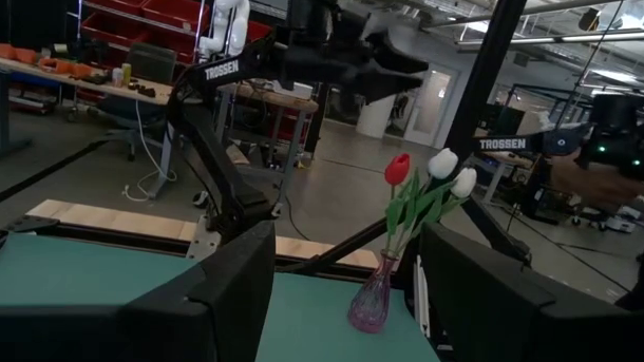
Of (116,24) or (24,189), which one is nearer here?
(24,189)

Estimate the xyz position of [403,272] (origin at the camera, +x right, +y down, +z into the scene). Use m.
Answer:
(0.175, 0.195, 0.727)

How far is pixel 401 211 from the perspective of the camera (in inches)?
21.58

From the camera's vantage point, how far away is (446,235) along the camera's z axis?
9.3 cm

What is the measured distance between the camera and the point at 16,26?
3.676 m

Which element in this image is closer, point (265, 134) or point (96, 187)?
point (96, 187)

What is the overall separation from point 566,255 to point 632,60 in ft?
10.941

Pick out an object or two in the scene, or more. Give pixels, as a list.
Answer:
- clear vase [374, 298]

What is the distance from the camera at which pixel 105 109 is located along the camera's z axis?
3150mm

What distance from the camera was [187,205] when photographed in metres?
2.735

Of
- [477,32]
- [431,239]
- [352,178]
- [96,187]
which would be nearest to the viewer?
[431,239]

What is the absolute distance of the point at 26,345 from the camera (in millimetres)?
36

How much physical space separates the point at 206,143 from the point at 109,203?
2.253m

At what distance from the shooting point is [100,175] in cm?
279.3

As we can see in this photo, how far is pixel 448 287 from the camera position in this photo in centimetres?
8.8

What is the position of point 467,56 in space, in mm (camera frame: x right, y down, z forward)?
(2302, -1975, 5381)

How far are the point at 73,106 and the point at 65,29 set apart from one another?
0.888 metres

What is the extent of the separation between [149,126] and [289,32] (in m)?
3.127
